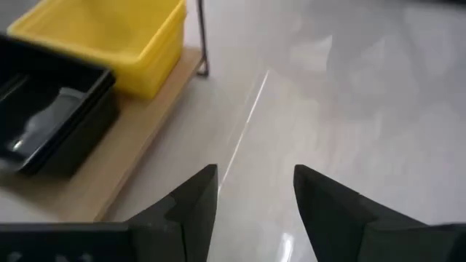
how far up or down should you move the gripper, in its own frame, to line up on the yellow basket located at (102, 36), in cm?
up by 7.2
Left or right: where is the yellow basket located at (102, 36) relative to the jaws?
left
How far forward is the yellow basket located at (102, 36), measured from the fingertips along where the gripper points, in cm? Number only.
27.7
